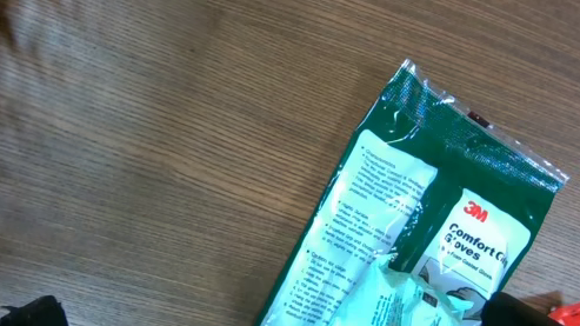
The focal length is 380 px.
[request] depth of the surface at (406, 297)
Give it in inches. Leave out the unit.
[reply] 8.0
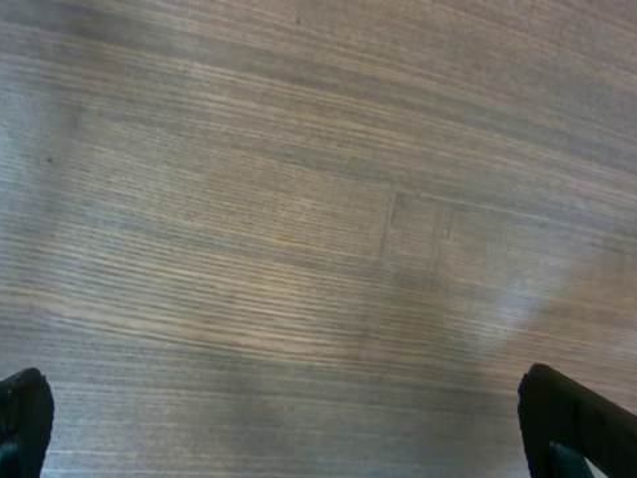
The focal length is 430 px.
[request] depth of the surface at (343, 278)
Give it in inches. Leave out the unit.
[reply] 9.2
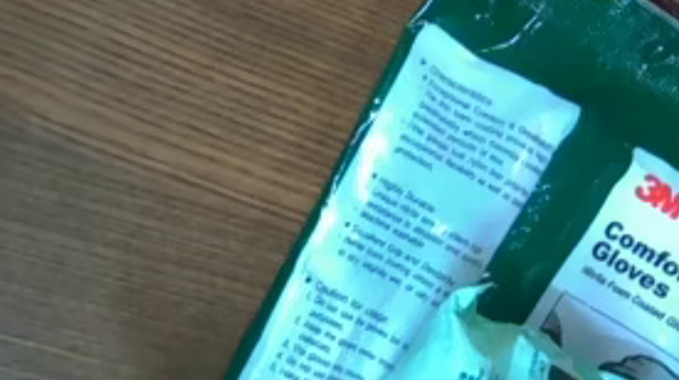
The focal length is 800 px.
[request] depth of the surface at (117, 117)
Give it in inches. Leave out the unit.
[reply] 8.7
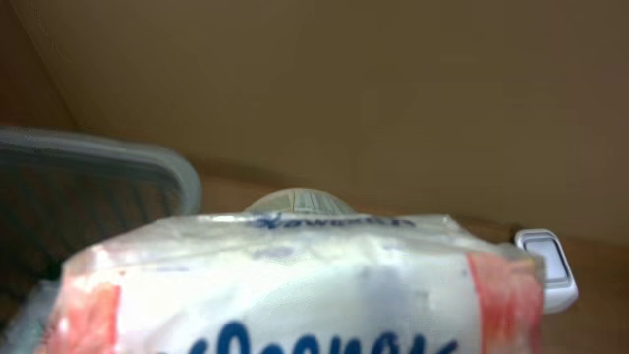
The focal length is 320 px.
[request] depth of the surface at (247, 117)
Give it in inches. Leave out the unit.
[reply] 21.7
